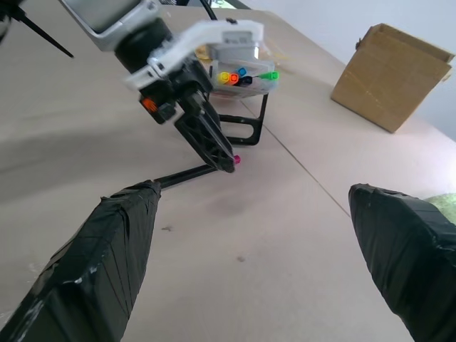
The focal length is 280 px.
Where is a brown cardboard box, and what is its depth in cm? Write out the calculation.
Position in the image: (392, 75)
Opposite edges: (371, 122), (415, 37)
Span in the image = √((415 − 371)² + (122 − 37)²) = 96 px
Actual span ≈ 15.0 cm
Depth = focal length × actual span ÷ span in the image = 280 × 15.0 ÷ 96 = 43.8 cm
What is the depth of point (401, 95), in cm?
44.6
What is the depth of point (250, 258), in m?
0.239
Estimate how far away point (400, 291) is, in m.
0.070
